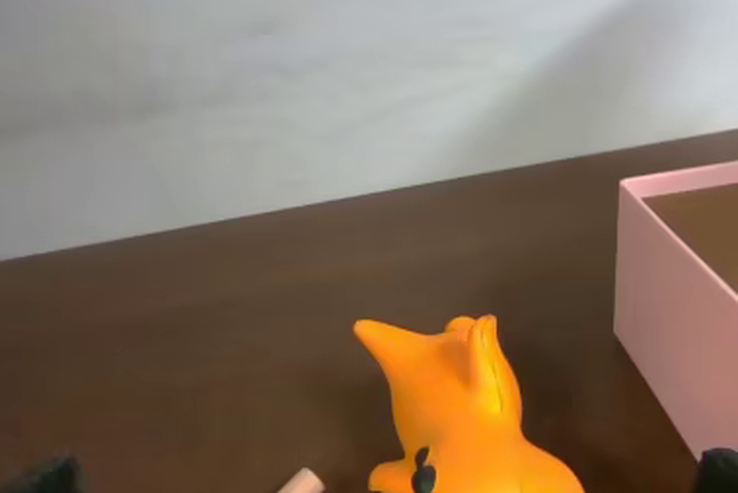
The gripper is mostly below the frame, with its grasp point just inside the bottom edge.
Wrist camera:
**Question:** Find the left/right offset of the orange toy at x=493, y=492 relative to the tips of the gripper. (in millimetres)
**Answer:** Best guess: 34 millimetres right.

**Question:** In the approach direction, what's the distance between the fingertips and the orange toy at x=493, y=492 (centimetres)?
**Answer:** Close to 9.4 centimetres.

